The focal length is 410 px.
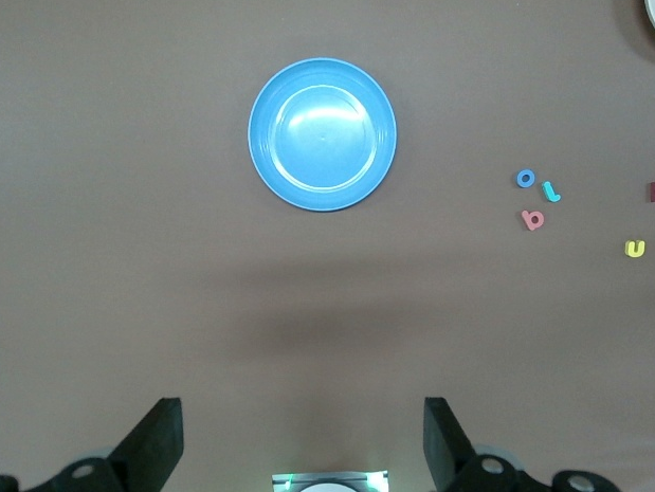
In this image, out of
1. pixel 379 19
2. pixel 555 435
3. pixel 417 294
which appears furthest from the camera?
pixel 555 435

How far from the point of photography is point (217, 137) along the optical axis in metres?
0.573

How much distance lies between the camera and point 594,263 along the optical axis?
0.599m

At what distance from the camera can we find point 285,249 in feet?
1.977

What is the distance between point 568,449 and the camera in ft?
2.163

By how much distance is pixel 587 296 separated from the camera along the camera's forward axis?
0.608 metres

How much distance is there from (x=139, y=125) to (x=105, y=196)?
0.115 meters

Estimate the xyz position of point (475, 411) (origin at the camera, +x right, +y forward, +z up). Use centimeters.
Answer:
(23.7, 64.8, -26.5)

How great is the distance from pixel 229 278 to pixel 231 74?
11.31 inches

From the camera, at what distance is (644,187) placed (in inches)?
22.65

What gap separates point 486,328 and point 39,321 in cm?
68.9

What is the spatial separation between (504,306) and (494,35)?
38.0 cm

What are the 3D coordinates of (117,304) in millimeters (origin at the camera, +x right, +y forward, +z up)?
(-320, 624, -89)

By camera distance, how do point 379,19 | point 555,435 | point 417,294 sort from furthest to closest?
point 555,435 → point 417,294 → point 379,19

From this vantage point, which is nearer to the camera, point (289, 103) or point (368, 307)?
point (289, 103)

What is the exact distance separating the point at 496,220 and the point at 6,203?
713 millimetres

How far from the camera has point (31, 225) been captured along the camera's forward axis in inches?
23.73

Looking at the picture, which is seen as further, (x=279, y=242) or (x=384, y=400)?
(x=384, y=400)

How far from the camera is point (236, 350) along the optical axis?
0.636 m

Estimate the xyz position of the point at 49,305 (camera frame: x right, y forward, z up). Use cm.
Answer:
(-42.8, 62.7, -9.1)

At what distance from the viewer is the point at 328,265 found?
0.606 metres

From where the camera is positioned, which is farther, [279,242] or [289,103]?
[279,242]

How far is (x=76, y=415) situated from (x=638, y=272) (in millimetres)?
905
